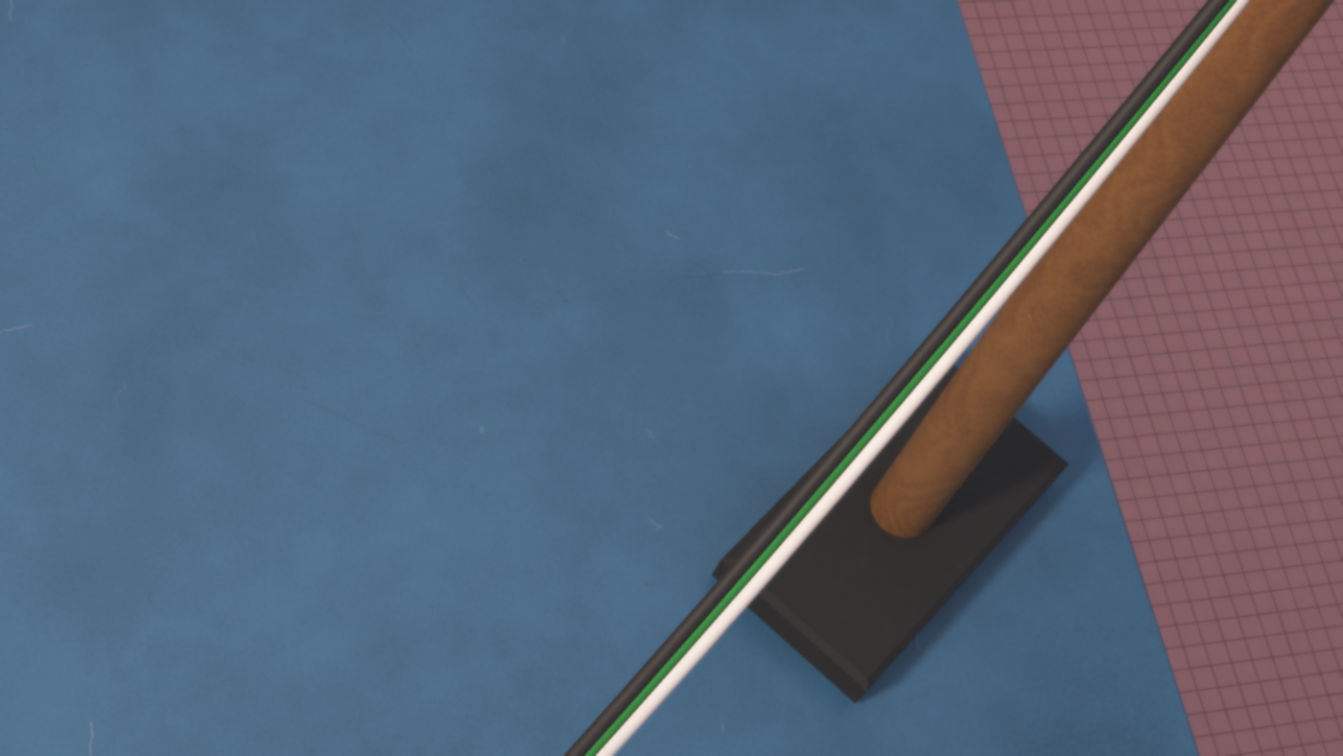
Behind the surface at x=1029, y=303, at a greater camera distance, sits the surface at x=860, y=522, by 11 centimetres.
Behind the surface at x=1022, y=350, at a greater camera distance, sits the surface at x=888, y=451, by 11 centimetres.
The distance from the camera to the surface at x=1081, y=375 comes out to 153 centimetres.
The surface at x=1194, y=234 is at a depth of 161 centimetres.
